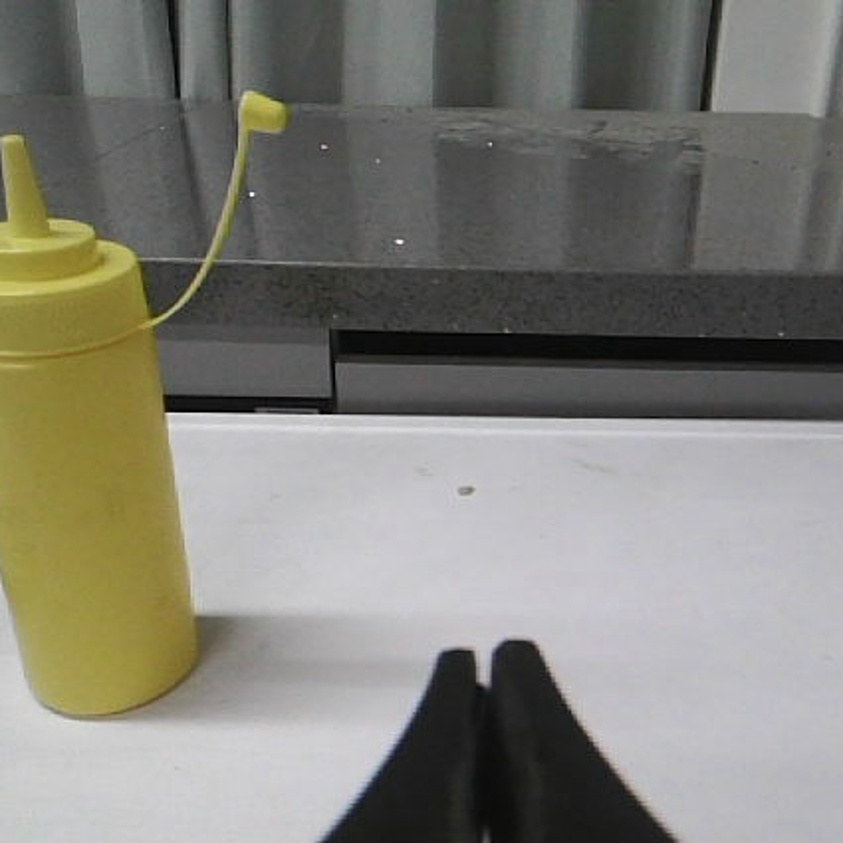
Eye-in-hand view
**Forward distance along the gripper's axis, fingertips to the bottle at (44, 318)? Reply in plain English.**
About 18.8 cm, forward only.

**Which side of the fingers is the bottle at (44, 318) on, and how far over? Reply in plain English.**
Close to 13.5 cm to the left.

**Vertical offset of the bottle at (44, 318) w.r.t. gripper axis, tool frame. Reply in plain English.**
Go 0.6 cm up.

